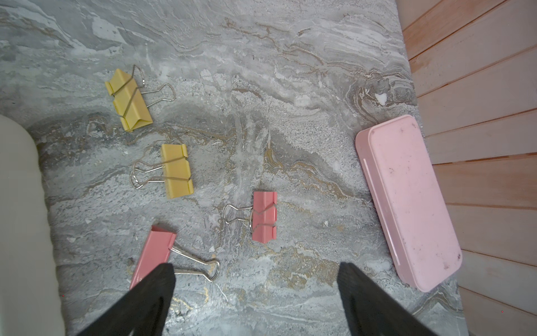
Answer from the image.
Prompt: To nudge the yellow binder clip at (176, 179) with the gripper, which way should the gripper head, right or left, from the camera's view?
Response: Left.

Prompt: Suppose a check flags an error unless the yellow binder clip at (176, 179) sits right of the gripper from the camera's view. Would the check pass?
Response: No.

